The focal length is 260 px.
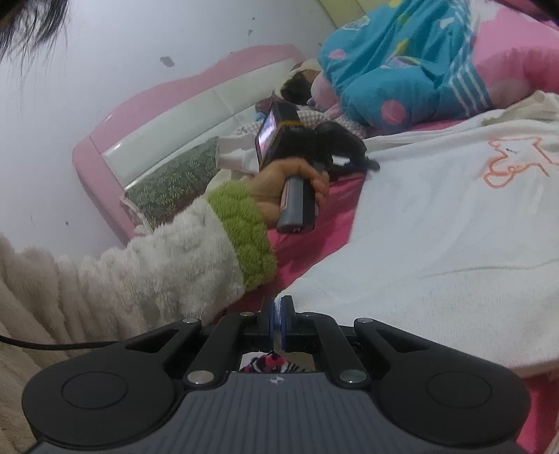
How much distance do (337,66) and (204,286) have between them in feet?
2.533

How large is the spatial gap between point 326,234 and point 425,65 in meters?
0.498

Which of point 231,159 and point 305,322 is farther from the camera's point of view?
point 231,159

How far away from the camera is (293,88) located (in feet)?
3.479

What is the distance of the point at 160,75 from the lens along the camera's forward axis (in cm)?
98.8

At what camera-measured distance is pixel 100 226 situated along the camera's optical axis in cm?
89.2

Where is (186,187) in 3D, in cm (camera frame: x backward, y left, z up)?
(-80.6, 30.4, 16.9)

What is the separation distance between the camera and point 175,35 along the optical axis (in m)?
0.998

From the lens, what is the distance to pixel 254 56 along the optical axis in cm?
123.8

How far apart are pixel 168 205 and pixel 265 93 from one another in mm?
858

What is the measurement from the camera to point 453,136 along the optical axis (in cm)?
34.6

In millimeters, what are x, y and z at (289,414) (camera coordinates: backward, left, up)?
(-43, -2, -35)

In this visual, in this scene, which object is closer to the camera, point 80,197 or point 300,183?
point 300,183

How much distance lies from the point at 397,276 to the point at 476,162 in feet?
0.751

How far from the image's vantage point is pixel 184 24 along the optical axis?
1.013 metres

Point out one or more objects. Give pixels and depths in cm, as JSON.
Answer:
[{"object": "sweatshirt", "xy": [436, 237], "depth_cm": 22.3}, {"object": "green patterned pillow", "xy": [175, 178], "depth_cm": 80.6}]

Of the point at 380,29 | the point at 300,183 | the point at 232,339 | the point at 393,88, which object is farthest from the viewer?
the point at 380,29

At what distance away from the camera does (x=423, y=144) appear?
38.2 centimetres
